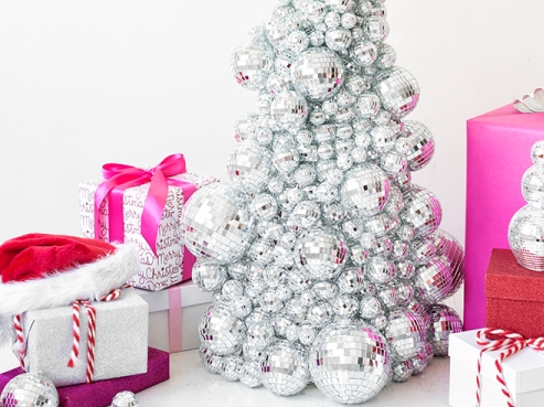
Please give distance of the spot at (x=125, y=345) from the spot at (x=254, y=140). Report lengths in feet.
1.0 ft
Is it the spot at (x=254, y=140) or the spot at (x=171, y=99) that's closer to the camera?
the spot at (x=254, y=140)
How far is the silver glitter gift box at pixel (x=107, y=346) away from the spot at (x=171, y=99)? Report lengths in feet.
2.1 ft
The silver glitter gift box at pixel (x=107, y=346): more than 4 ft from the lens or not? Write 1 for yes and 0 for no.
1
Tell me how far into the scene the spot at (x=413, y=302) sits, measured from the camera. Report lengths in feet.
6.3 ft
Camera-to-spot at (x=125, y=345) range? Report lengths in feet.
5.9 ft
